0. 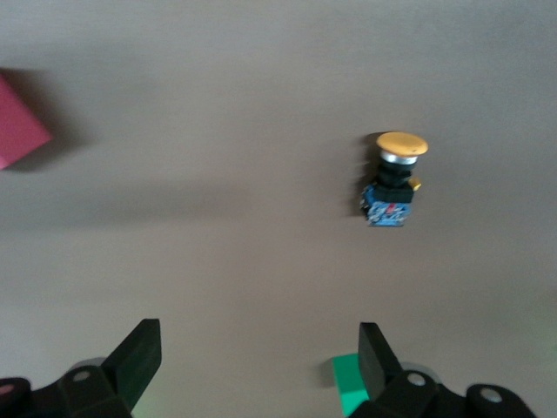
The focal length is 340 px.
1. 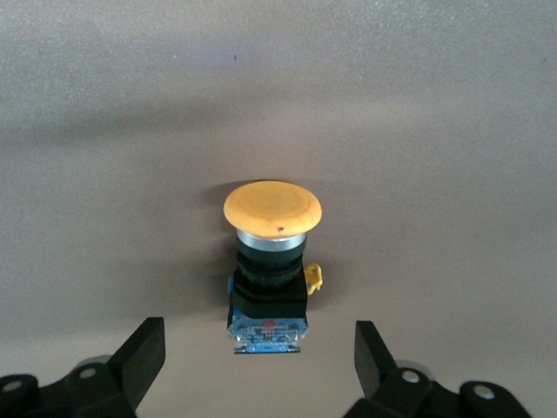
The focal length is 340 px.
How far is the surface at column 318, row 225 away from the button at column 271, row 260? 3.8 cm
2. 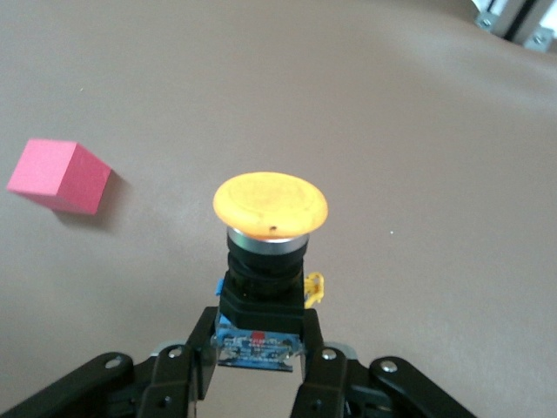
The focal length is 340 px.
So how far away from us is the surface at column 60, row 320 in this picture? 33.9 cm
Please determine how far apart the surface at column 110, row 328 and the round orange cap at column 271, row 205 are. 29.8 cm
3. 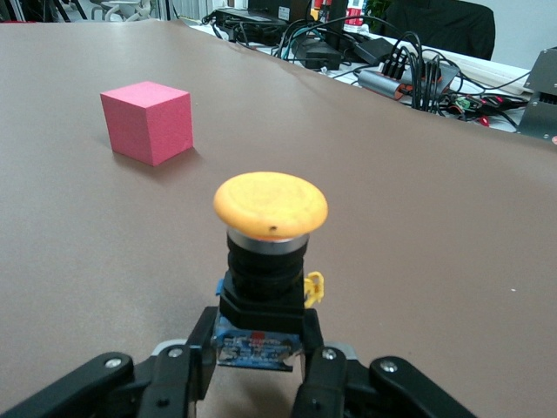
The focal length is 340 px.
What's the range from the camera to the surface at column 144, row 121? 30.3 cm
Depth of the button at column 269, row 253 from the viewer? 11.0 cm
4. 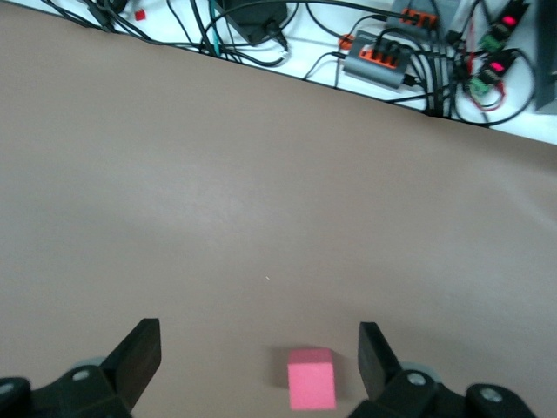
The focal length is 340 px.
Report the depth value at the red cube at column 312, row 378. 44.7 cm
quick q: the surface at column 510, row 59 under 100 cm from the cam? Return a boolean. true
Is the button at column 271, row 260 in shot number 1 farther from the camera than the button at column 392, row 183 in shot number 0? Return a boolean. false
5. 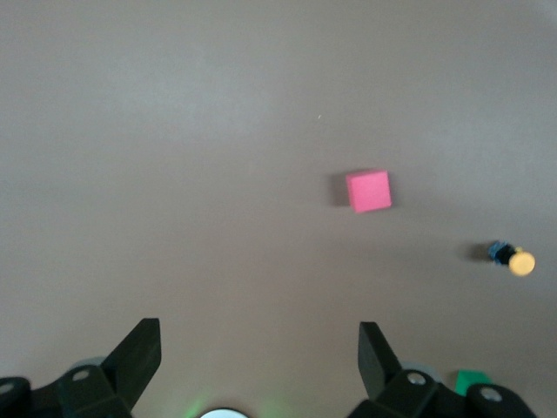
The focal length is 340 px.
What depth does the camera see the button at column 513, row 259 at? 54.1 cm
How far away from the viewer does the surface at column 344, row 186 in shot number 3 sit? 33.0 cm
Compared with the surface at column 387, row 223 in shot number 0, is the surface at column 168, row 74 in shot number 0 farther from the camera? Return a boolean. false
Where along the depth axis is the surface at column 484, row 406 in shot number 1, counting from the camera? 9.1 cm
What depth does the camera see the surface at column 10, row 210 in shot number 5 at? 66.4 cm
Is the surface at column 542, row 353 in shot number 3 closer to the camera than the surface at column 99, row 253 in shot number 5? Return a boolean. true
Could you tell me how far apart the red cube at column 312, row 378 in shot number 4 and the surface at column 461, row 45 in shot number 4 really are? 53.5 cm
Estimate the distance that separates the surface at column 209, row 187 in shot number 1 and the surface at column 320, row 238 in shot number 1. 5.9 cm
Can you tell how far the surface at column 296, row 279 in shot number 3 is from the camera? 12.5 cm
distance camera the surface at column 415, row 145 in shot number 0 26.2 cm
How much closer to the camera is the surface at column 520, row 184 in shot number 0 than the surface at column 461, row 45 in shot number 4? 19.1 cm
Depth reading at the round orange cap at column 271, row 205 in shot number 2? 10.9 cm
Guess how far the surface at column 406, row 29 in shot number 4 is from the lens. 50.8 cm
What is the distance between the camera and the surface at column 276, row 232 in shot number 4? 52.7 cm
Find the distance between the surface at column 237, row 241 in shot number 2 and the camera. 11.3 cm
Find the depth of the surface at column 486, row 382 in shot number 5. 65.6 cm
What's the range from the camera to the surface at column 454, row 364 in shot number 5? 67.8 cm
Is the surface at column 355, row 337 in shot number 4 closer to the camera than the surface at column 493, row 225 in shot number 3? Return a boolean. false
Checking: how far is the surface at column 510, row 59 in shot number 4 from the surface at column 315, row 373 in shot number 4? 54.0 cm
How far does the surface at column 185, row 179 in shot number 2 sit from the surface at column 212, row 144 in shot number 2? 5.1 cm
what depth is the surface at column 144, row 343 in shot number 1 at 13.1 cm
